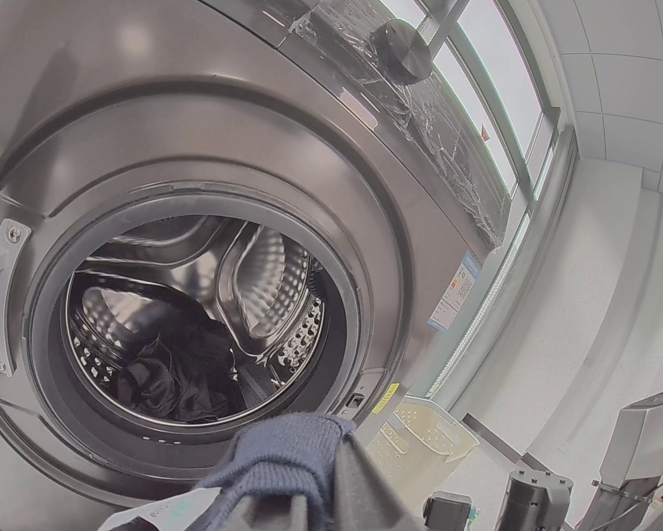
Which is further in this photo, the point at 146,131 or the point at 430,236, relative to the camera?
the point at 430,236

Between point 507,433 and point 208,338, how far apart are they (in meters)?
2.307

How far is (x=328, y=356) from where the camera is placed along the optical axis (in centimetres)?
30.4

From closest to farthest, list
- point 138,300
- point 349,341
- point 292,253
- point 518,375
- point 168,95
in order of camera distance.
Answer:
point 168,95 < point 349,341 < point 138,300 < point 292,253 < point 518,375

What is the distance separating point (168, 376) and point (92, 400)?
133mm

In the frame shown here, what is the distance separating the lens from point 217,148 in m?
0.168

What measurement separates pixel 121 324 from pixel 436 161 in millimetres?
556

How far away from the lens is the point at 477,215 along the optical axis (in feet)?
1.019

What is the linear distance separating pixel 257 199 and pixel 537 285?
244.0 centimetres

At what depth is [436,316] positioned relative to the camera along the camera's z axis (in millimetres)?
340

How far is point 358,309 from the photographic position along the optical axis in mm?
270

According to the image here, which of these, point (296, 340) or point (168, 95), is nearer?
point (168, 95)

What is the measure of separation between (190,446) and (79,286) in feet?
1.120

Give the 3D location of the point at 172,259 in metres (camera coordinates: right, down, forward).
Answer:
(-0.273, -0.015, 0.409)

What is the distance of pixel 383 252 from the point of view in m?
0.268

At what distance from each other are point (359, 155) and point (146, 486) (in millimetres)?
411

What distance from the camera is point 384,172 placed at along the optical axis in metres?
0.231

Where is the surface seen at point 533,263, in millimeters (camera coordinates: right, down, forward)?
(1647, -44, 1861)

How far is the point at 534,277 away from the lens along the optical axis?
6.202ft

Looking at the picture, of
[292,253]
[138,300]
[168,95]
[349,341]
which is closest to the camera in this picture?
[168,95]

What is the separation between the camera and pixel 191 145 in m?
0.159

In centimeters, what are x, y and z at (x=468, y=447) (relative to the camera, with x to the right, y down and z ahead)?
(48.1, 60.8, 72.3)

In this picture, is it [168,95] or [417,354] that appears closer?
[168,95]
